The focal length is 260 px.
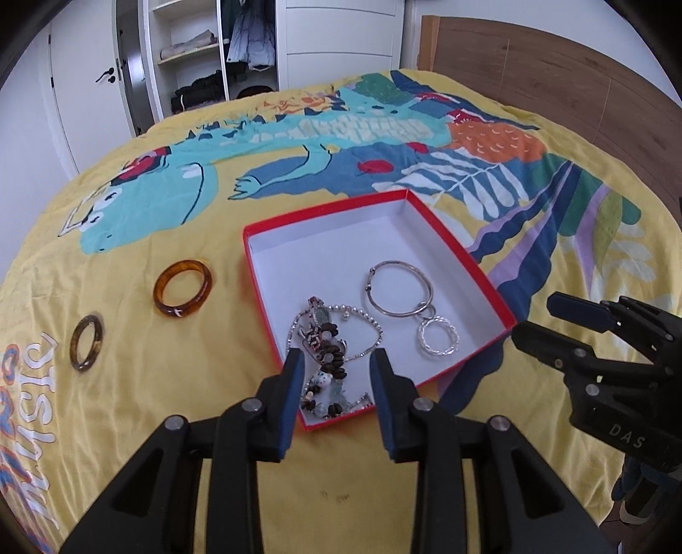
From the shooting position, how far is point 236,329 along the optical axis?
23.0cm

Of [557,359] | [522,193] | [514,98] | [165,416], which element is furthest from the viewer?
[514,98]

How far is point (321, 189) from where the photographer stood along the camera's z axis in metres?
0.358

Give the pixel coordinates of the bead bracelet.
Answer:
(328, 375)

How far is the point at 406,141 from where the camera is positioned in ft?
1.589

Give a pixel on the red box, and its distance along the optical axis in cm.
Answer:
(460, 266), 25.3 cm

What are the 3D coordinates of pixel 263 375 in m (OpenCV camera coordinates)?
(-0.062, 0.074, 0.205)

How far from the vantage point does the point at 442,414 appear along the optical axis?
0.071 metres

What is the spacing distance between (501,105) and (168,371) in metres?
1.059

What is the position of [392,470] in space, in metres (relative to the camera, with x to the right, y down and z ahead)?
(0.041, 0.136, 0.157)

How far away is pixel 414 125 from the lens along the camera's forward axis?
563mm

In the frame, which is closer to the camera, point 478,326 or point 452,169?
point 478,326

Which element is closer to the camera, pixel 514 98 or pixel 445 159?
pixel 445 159

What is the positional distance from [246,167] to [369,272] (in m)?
0.315

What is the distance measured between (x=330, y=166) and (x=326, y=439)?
0.392m

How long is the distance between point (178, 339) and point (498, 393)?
305mm

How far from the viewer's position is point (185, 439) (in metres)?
0.060

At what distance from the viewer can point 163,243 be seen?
0.297 metres

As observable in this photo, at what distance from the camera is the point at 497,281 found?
0.263 metres
